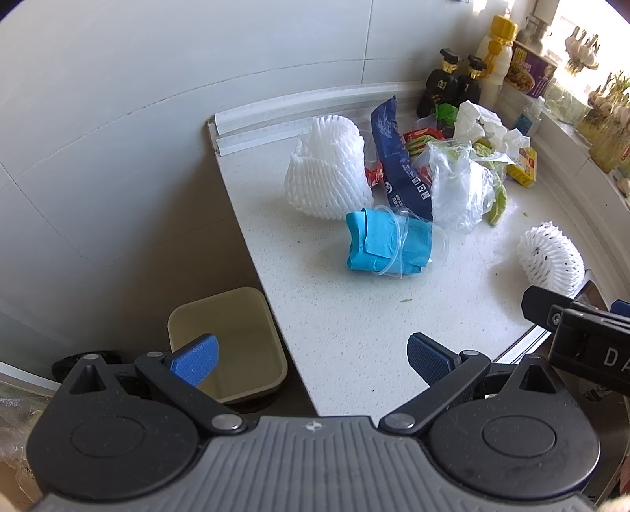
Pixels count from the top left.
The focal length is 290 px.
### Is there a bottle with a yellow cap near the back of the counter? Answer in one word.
Yes

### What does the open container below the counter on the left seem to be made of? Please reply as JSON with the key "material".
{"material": "plastic"}

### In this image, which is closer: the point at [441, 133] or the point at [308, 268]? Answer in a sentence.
Of the two, the point at [441, 133] and the point at [308, 268], the one nearest the camera is the point at [308, 268].

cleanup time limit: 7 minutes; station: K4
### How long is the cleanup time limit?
7 minutes

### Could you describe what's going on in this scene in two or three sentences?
A black gripper with blue pads reaches toward a pale, speckled countertop cluttered with wrappers, crumpled plastic and white foam netting. Bottles and other containers stand toward the back corner near a bright window. An open, empty-looking bin sits below the counter on the left.

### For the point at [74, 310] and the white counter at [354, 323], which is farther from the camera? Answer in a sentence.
As for the point at [74, 310] and the white counter at [354, 323], the farther away is the point at [74, 310].

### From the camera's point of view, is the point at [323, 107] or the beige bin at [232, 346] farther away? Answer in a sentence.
Between the beige bin at [232, 346] and the point at [323, 107], the more distant from the lens is the beige bin at [232, 346].

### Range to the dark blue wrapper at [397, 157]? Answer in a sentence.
The camera is separated from the dark blue wrapper at [397, 157] by 352 mm.

